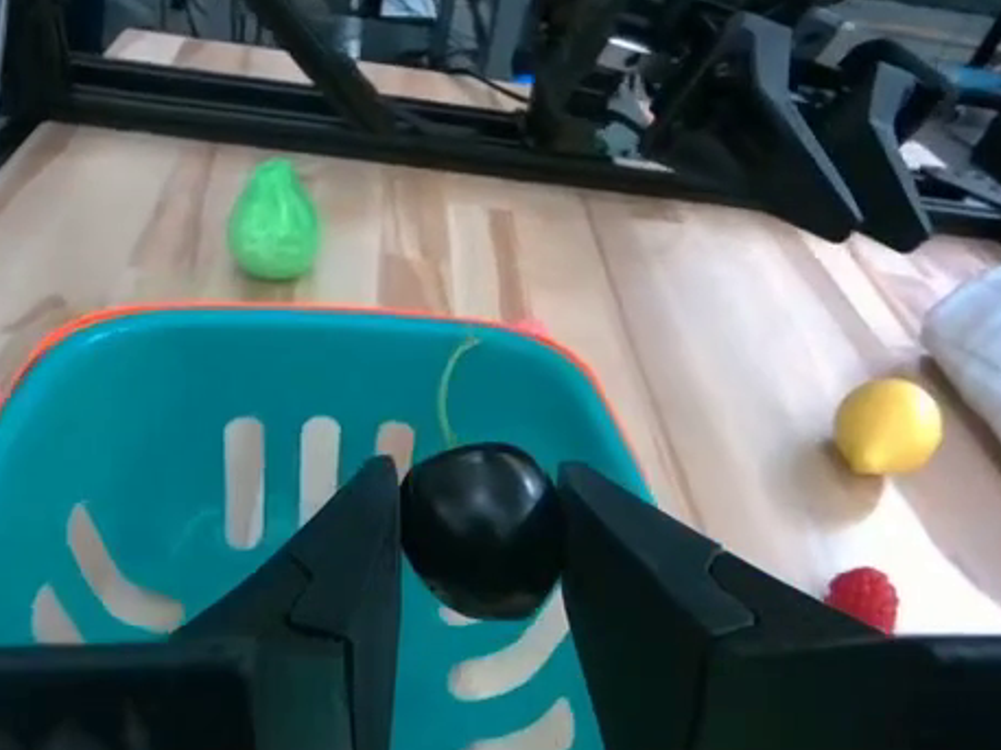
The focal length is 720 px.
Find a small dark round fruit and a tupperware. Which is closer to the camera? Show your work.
Small dark round fruit: pixel (477, 523), depth ≈ 9.6 cm
Tupperware: pixel (215, 523), depth ≈ 26.2 cm
Depths: 9.6 < 26.2
Answer: small dark round fruit
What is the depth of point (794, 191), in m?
0.241
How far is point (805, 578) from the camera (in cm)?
29.3
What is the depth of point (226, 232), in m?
0.412
